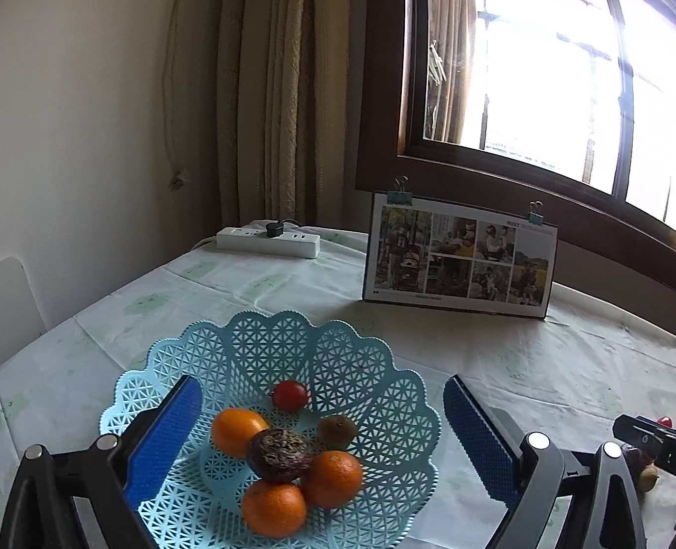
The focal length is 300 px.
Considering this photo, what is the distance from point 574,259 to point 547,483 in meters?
0.86

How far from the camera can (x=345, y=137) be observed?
773 mm

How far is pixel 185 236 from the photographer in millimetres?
796

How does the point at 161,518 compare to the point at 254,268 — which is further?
the point at 254,268

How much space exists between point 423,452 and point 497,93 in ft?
3.47

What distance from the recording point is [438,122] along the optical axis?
0.86 meters

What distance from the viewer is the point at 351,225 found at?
3.032 ft

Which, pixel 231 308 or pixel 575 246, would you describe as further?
pixel 575 246

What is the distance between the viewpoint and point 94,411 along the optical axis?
0.18 meters

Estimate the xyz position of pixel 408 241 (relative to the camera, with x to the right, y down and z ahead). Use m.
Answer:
(0.092, -0.043, 0.387)

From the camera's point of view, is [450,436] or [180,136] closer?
[450,436]

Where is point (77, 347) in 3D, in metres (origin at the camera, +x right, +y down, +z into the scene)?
(-0.302, 0.080, 0.246)

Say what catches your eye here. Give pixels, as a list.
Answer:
- blown-out window [545,70]

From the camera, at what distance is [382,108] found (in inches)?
29.54

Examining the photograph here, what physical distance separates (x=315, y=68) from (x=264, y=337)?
71.3 cm

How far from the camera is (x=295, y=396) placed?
8.62 inches

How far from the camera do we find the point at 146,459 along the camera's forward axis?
0.06m

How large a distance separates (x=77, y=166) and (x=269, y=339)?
614 millimetres
